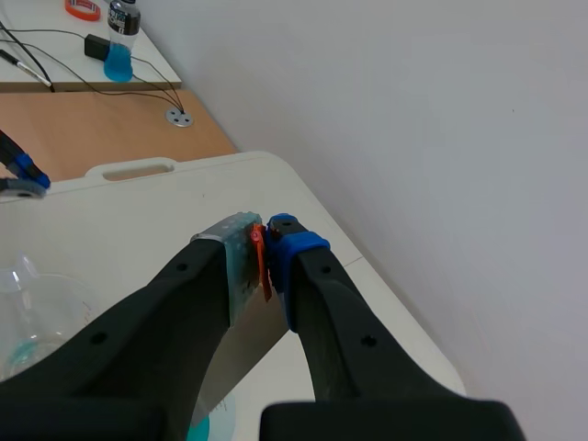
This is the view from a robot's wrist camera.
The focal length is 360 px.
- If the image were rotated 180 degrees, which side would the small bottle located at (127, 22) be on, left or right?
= right
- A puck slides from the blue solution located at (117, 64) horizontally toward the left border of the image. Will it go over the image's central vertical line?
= no
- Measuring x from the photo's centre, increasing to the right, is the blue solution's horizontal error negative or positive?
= negative
